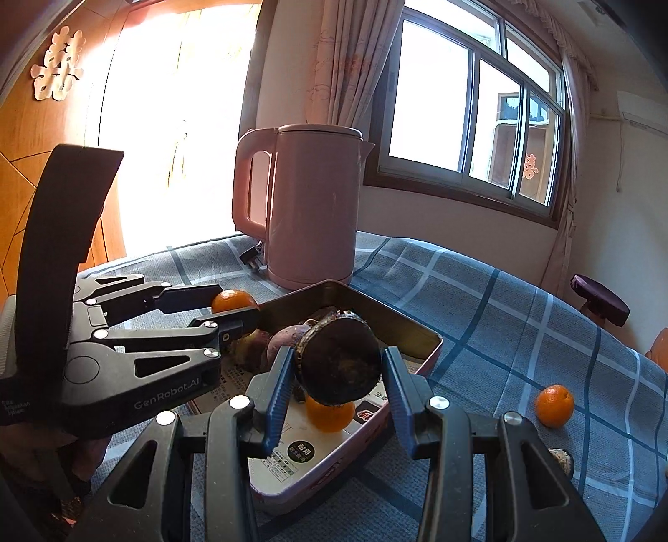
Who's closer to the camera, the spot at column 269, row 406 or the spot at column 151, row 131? the spot at column 269, row 406
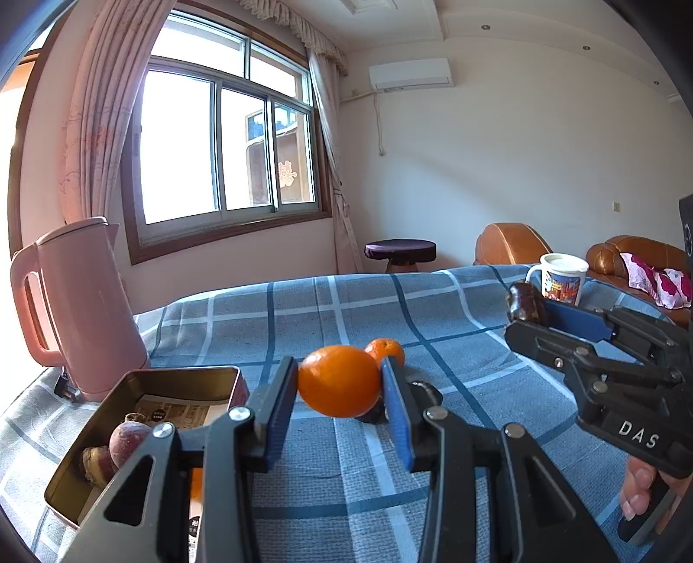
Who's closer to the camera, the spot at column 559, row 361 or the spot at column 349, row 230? the spot at column 559, row 361
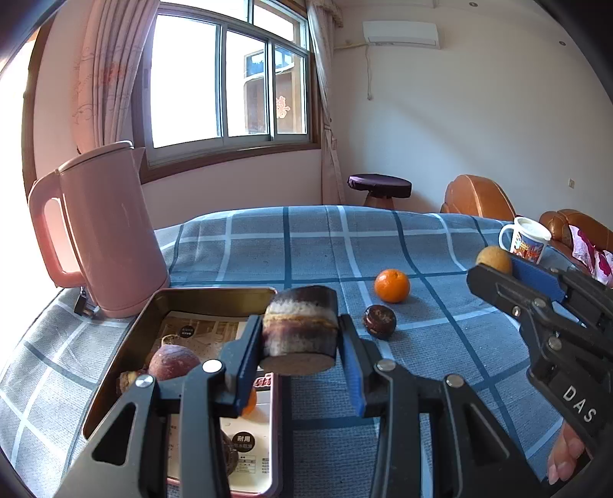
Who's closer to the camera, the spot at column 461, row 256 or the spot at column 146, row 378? the spot at column 146, row 378
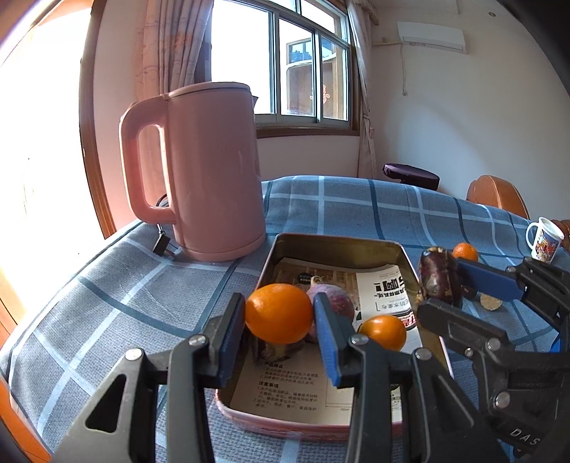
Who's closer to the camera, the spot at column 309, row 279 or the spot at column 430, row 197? the spot at column 309, row 279
